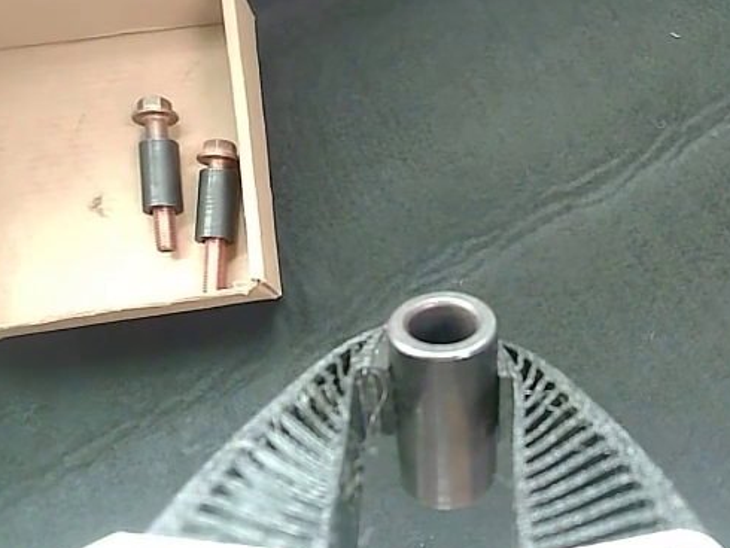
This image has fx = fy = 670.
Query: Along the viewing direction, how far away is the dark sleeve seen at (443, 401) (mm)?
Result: 116 mm.
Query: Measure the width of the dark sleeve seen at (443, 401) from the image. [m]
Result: 0.019 m.
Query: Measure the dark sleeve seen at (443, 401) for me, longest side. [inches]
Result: 1.6 in.
